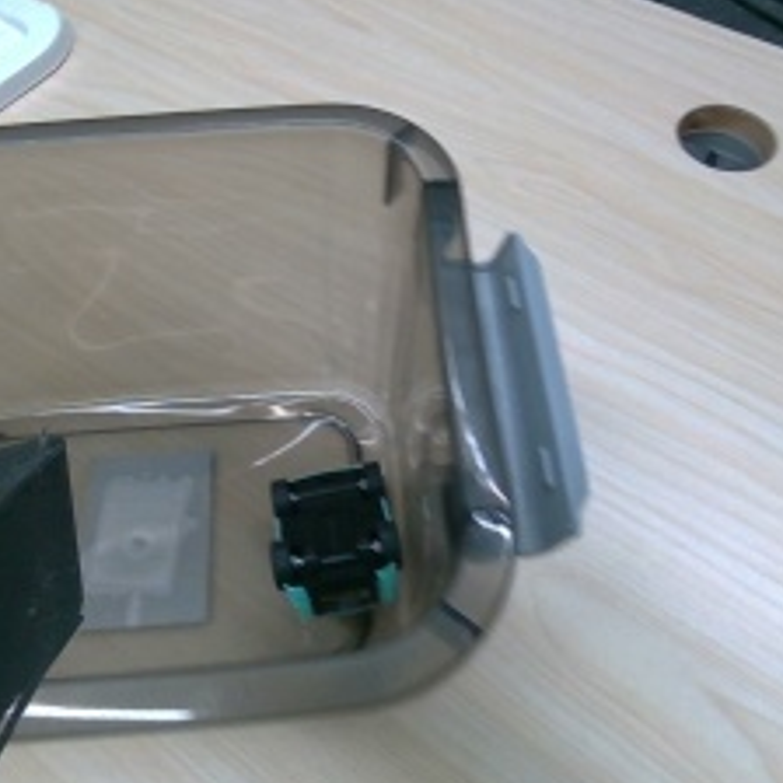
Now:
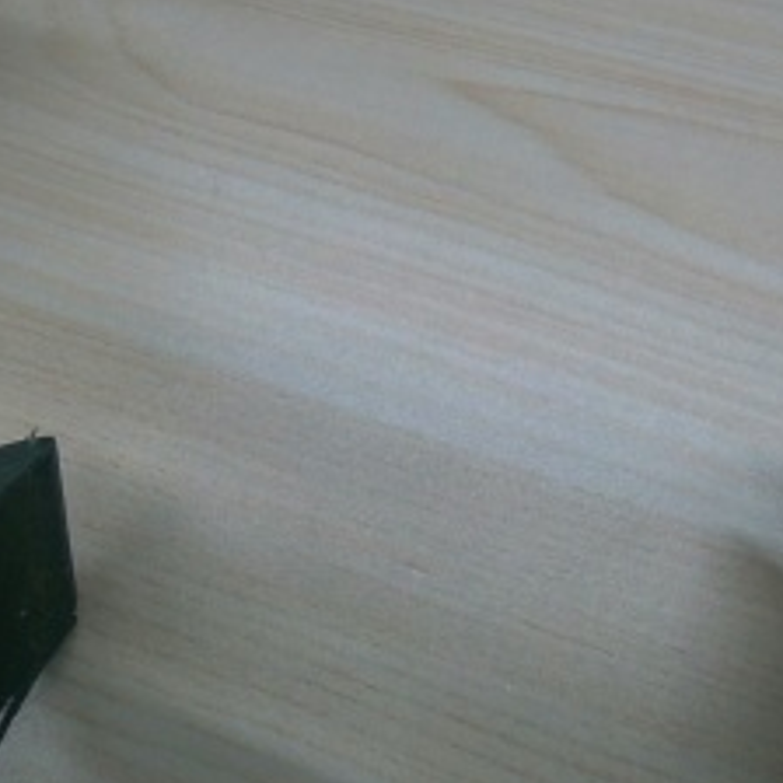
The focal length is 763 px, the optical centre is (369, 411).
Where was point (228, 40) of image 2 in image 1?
[589, 621]
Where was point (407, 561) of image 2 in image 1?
out of view
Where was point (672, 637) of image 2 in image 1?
out of view
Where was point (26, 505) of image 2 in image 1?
on the gripper
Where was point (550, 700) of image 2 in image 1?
out of view
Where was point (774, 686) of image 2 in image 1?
out of view
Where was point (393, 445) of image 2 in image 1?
out of view
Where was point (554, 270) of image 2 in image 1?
out of view
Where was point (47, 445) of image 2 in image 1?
on the gripper
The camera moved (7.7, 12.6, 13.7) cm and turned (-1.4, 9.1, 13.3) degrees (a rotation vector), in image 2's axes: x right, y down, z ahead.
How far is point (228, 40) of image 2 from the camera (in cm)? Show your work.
Match in image 1: (589, 621)
Lens distortion: small
Without the rotation = (589, 621) rotated by (1.4, -9.1, -13.3) degrees = (501, 554)
Parallax in y = 554 − 40 = 514 px
Pixels from centre = 554 − 411 = 143 px
Depth = (focal length × move down − pixels from centre × move ahead) / parallax = (763 × 12.6 − 143 × 13.7) / 514 = (9613.8 − 1959.1) / 514 = 7654.7 / 514 = 14.9 cm
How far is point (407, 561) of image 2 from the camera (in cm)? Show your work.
Match in image 1: out of view, so can't triangulate
Depth ≈ 10.1 cm
